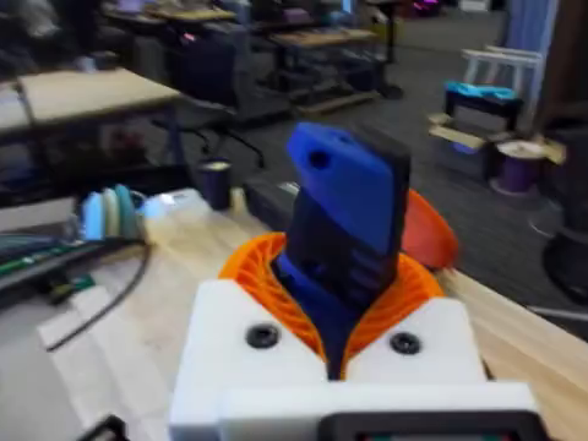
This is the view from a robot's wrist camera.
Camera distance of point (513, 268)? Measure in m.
1.957 m.
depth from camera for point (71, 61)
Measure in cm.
201.0 cm.
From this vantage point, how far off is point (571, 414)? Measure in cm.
52.8 cm.
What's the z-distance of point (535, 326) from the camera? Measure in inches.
25.7 in.
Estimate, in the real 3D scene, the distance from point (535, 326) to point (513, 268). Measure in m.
1.448 m.
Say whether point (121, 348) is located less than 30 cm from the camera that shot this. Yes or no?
No.
